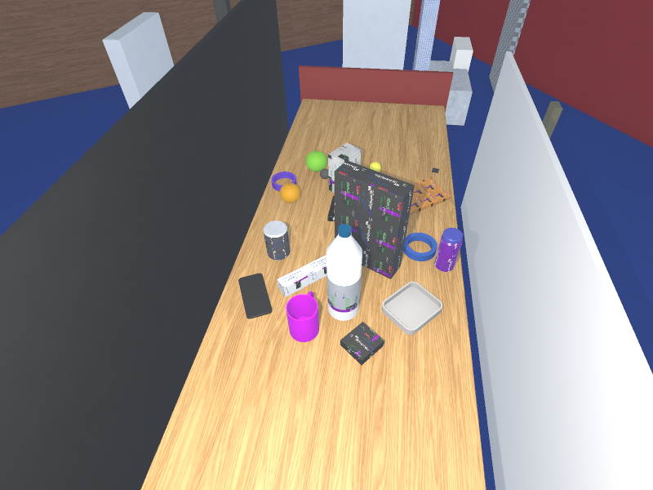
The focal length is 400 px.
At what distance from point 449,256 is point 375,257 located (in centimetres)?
21.5

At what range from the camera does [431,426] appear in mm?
899

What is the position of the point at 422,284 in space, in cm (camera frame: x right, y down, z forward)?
(28.5, 11.8, 118.1)

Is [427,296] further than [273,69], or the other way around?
[273,69]

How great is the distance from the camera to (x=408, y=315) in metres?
1.103

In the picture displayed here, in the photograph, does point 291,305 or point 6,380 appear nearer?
point 6,380

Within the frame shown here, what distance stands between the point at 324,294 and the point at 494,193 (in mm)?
993

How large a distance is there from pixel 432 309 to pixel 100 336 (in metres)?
0.816

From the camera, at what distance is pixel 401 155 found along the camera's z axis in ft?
5.421

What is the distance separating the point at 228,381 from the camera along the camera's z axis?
98.3 centimetres

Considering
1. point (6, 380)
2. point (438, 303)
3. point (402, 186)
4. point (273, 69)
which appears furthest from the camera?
point (273, 69)

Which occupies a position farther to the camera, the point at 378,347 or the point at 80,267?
the point at 378,347

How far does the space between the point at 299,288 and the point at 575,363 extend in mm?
721

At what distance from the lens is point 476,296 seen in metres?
1.850

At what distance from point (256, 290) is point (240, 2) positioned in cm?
100.2

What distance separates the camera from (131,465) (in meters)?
0.954

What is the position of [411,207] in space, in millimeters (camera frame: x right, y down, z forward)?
(302, -134, 1405)

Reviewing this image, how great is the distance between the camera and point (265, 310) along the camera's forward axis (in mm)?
1118

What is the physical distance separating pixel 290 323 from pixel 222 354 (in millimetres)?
201

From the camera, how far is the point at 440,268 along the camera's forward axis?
120.3 centimetres

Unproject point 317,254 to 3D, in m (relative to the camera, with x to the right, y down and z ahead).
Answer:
(-0.030, 0.030, 1.274)

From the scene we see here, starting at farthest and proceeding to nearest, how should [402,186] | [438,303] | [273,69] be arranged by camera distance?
[273,69], [438,303], [402,186]

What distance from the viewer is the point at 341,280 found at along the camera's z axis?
973 millimetres
